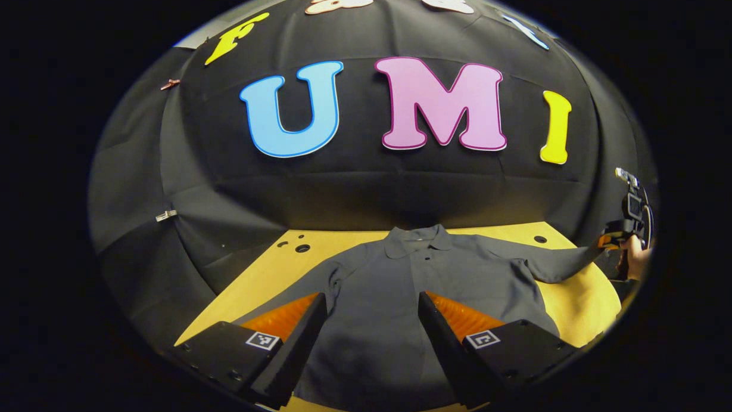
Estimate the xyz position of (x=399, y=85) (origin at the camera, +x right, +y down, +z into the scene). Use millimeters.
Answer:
(83, -347, 388)

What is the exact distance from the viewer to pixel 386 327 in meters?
0.28

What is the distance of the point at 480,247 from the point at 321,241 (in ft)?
1.68

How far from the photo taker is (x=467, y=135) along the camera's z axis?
16.68 inches

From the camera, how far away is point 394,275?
436 millimetres

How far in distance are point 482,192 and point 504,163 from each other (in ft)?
0.42

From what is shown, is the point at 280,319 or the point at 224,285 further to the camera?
the point at 224,285

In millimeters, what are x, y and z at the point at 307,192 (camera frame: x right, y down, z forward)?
(-192, -51, 598)

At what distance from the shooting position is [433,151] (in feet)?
1.55

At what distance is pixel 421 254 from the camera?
0.51m

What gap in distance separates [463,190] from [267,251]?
0.68 m

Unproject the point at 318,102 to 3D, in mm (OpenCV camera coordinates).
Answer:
(-129, -317, 436)

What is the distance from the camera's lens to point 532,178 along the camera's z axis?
447mm

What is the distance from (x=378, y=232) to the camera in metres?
0.66

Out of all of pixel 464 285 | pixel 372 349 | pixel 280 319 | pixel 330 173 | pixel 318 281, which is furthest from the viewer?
pixel 330 173

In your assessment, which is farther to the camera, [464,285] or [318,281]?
[318,281]

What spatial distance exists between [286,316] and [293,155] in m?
0.51

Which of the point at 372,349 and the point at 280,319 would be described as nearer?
the point at 280,319

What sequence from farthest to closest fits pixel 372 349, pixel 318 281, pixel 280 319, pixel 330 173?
pixel 330 173
pixel 318 281
pixel 372 349
pixel 280 319

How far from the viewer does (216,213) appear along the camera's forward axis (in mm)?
592

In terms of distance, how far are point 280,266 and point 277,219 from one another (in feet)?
0.86

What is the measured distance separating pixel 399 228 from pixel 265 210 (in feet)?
1.64

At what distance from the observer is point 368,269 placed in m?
0.47
